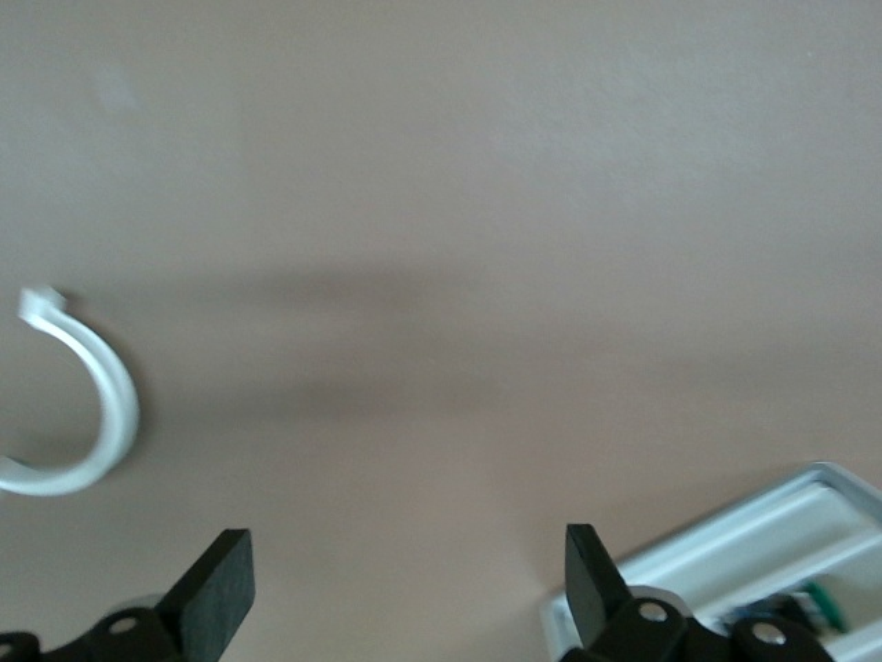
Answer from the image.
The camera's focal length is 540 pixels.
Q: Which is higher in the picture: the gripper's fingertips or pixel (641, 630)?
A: The gripper's fingertips.
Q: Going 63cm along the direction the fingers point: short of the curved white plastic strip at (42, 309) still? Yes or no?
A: No.
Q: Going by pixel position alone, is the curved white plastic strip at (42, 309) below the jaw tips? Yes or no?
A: No.
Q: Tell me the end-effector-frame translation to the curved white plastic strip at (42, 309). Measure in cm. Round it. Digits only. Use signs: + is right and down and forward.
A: -31, -6, 26
